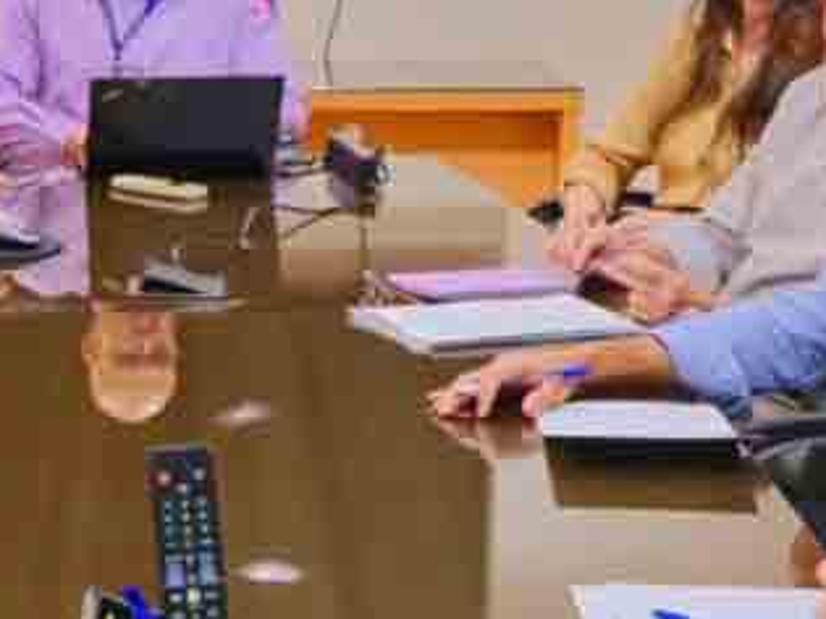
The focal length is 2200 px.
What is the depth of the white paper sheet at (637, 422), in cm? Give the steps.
Endpoints: (535, 422), (731, 422)
Physical span ≈ 19.3 cm
Span in pixels = 731 - 535 = 196 px
Depth = focal length × physical span / span in pixels = 2200 × 19.3 / 196 = 216.6 cm
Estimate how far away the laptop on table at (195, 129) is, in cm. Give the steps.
Endpoints: (87, 129), (281, 129)
Physical span ≈ 32.2 cm
Span in pixels = 281 - 87 = 194 px
Depth = focal length × physical span / span in pixels = 2200 × 32.2 / 194 = 365.2 cm
